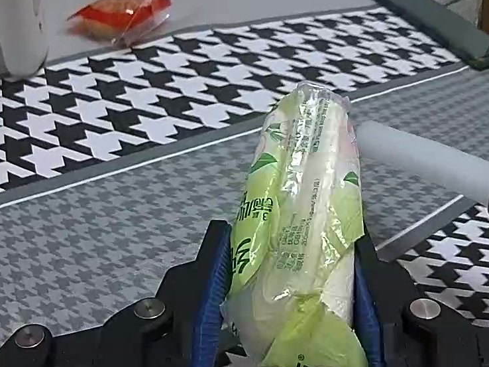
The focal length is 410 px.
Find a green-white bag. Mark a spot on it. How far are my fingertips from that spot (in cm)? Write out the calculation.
Where the fingertips would meet: pixel (284, 231), depth ≈ 13.1 cm
Green-white bag: pixel (299, 221), depth ≈ 9.9 cm
Forward = object depth - fingertip depth = 9.9 - 13.1 = -3.2 cm
Right of the fingertips ≈ 0.4 cm
Down from the fingertips ≈ -1.1 cm
Straight-line distance = sqrt(forward^2 + right^2 + down^2) = sqrt((-3.2)^2 + 0.4^2 + (-1.1)^2) = 3.4 cm
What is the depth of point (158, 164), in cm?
22.2
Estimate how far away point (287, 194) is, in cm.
10.5
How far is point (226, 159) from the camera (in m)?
0.23
